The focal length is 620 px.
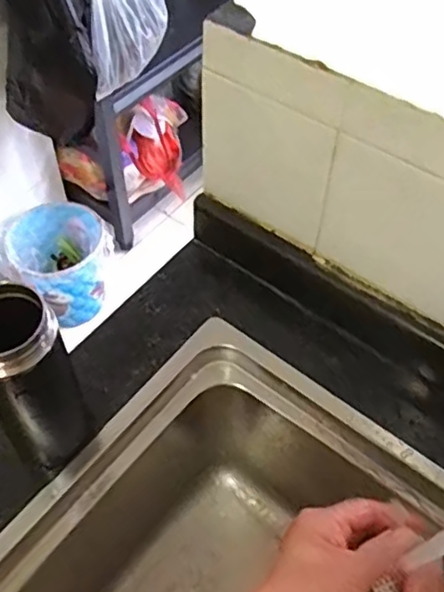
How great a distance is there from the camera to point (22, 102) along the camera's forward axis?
120.5 centimetres

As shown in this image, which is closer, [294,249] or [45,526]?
[45,526]

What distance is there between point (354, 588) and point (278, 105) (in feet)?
1.218

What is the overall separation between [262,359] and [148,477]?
0.519 ft

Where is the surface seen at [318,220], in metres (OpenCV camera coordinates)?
(0.090, -0.071, 0.579)

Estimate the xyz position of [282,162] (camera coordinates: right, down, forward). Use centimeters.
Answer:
(5.6, -12.5, 57.6)

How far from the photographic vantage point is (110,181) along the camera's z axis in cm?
148.4

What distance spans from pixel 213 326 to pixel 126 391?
106 millimetres

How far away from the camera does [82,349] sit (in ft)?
2.023

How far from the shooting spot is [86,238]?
151.0 centimetres

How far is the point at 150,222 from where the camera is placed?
1677 millimetres

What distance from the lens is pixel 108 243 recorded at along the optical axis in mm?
1420

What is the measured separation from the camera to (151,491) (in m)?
0.626

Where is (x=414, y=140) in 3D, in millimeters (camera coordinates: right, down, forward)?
(140, -113, 448)

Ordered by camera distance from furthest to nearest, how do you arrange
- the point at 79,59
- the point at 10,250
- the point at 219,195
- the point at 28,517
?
1. the point at 10,250
2. the point at 79,59
3. the point at 219,195
4. the point at 28,517

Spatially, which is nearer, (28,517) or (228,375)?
(28,517)

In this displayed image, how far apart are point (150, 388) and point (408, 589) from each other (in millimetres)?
282

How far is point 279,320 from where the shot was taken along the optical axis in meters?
0.640

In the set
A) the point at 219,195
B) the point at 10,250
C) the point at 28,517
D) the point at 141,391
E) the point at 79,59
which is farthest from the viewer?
the point at 10,250

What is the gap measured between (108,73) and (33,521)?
88.3cm

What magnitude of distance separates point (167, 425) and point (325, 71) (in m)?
0.339

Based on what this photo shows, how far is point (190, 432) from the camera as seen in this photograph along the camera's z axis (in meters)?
0.614

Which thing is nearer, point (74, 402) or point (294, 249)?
point (74, 402)
